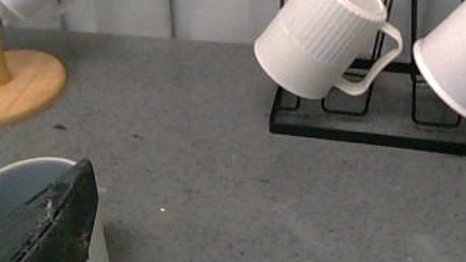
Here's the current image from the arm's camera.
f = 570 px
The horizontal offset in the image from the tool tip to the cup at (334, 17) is 1.6 inches to the right.
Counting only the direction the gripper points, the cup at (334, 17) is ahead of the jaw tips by 13.3 inches.
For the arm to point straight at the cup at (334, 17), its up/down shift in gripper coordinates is 5.6 inches down.
